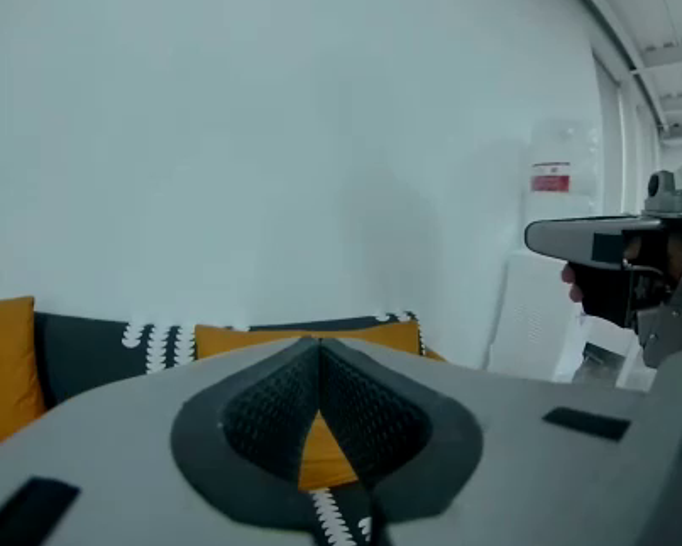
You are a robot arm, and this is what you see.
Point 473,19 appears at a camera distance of 25 inches.
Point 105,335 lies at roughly 19 inches from the camera.
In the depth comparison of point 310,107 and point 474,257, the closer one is point 310,107.
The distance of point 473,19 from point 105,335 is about 63 inches.
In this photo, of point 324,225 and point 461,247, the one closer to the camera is point 324,225.
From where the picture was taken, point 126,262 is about 20 inches away.
